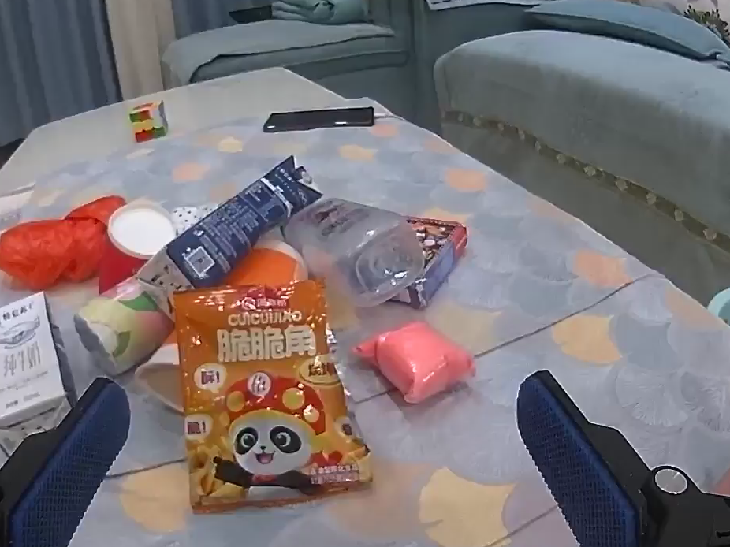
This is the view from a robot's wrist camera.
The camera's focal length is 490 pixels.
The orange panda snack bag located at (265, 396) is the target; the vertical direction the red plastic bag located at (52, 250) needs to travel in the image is down.
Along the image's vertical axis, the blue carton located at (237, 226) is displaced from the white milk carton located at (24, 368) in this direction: up.
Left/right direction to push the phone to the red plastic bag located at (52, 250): left.
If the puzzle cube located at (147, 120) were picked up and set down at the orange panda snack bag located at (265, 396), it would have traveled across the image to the right.
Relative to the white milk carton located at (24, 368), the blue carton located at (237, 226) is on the right in the image.
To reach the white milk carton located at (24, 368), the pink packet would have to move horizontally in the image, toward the left.
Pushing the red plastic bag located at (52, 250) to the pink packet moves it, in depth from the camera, closer
